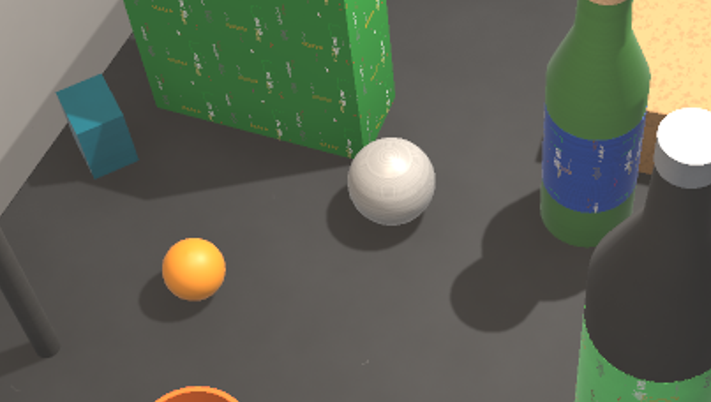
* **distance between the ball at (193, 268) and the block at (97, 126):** 0.125 metres
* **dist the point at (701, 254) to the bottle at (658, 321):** 0.040 metres
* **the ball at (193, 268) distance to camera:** 0.899 metres
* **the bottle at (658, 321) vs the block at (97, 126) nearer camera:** the bottle
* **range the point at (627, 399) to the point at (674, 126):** 0.181 metres
